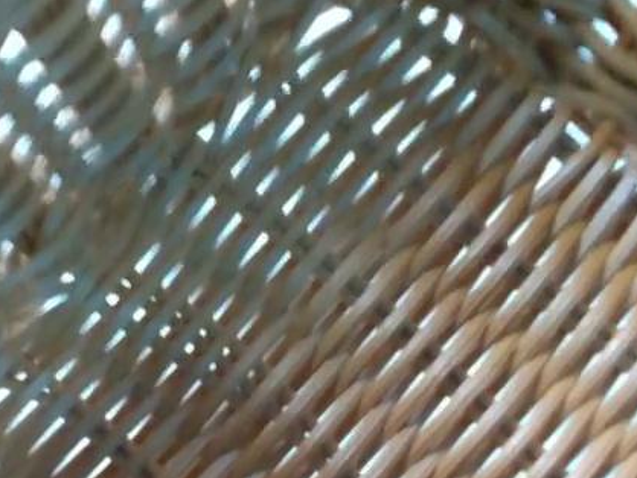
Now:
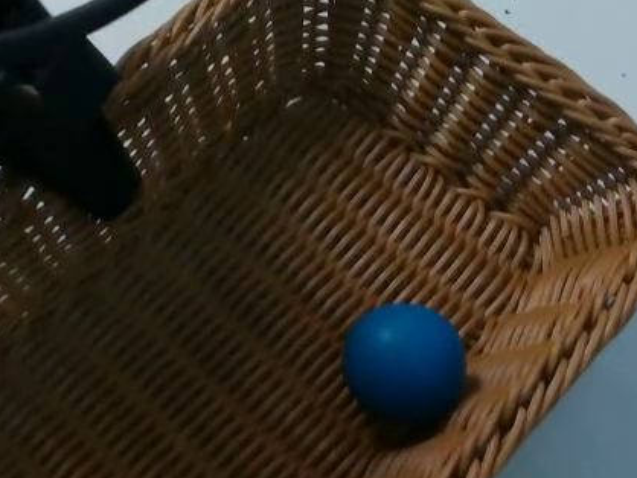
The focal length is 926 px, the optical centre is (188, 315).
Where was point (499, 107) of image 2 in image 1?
out of view
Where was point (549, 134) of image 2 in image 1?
out of view
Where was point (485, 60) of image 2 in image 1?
out of view
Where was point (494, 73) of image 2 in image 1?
out of view
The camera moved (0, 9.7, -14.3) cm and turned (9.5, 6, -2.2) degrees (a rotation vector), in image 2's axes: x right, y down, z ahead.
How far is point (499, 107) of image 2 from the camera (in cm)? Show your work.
Match in image 1: out of view, so can't triangulate
Estimated depth: about 37.9 cm
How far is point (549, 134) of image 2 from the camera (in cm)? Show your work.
Match in image 1: out of view, so can't triangulate
Estimated depth: about 37.1 cm
